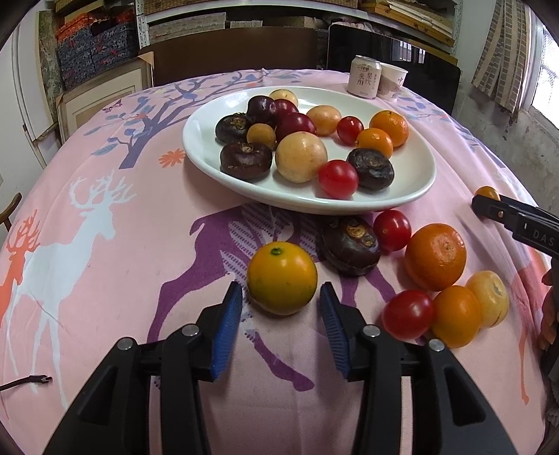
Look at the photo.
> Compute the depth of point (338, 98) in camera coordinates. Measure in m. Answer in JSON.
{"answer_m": 0.279}
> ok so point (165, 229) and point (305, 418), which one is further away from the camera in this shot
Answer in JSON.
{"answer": "point (165, 229)"}
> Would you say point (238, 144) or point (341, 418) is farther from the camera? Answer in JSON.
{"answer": "point (238, 144)"}
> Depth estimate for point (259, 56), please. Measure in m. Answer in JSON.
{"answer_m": 0.858}
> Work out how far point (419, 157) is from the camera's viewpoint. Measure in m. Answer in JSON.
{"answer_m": 0.195}
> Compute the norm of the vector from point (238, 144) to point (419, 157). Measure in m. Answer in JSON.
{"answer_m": 0.182}
